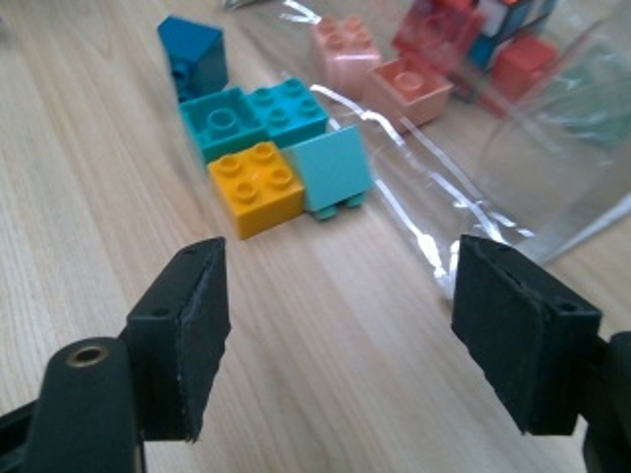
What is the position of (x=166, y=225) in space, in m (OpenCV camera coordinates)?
(-0.066, -0.005, 0.189)

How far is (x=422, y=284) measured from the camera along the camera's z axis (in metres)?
0.183

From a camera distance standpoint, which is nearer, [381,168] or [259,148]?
[259,148]

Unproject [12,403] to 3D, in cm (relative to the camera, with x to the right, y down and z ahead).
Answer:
(-10.5, 5.8, 14.6)

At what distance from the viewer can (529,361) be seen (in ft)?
0.242

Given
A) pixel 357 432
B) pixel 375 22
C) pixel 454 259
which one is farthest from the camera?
pixel 375 22

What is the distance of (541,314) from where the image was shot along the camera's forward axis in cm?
7.1

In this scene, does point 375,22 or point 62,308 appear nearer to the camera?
point 62,308

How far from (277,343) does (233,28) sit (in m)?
0.207

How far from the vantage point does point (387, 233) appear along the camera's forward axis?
7.69 inches

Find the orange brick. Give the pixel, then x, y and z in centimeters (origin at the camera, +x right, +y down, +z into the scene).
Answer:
[259,188], at (-2.4, -2.0, 18.0)

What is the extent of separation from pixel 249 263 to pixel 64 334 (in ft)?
0.247

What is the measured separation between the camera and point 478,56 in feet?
0.735

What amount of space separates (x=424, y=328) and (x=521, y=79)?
0.141m

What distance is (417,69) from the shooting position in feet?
0.733

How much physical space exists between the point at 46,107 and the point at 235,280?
0.480 ft

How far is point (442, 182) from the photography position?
214 millimetres

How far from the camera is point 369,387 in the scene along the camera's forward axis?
0.158 meters
